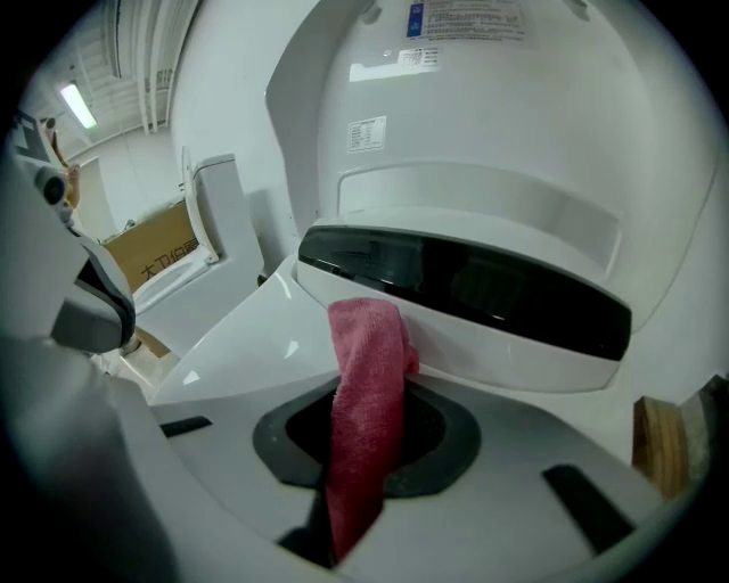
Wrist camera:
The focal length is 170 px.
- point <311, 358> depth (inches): 5.1
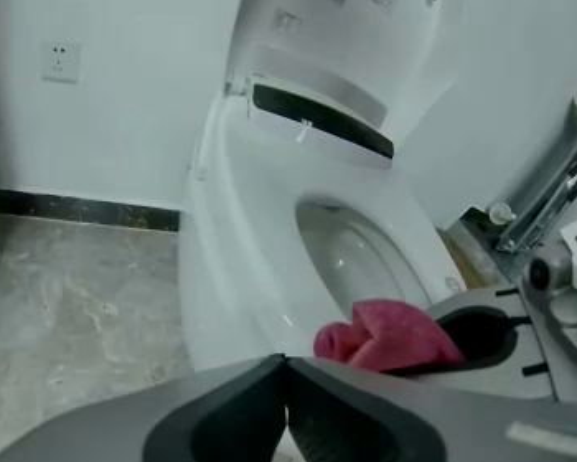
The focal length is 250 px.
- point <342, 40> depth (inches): 15.1
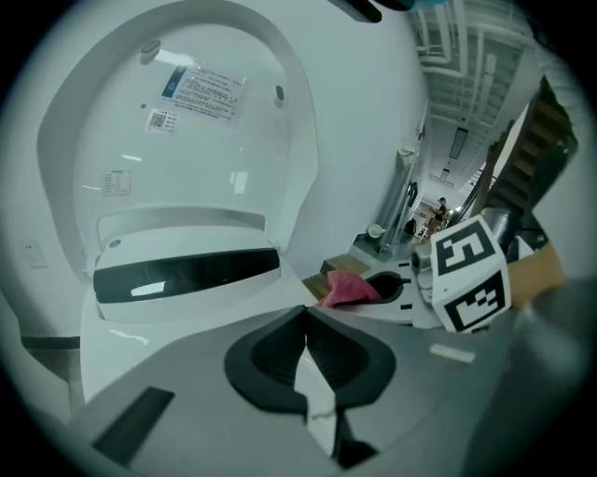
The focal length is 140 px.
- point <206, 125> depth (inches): 6.9
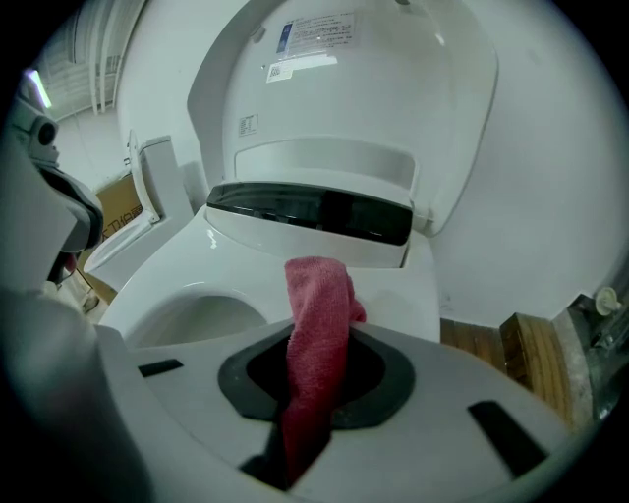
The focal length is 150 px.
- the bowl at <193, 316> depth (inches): 9.4
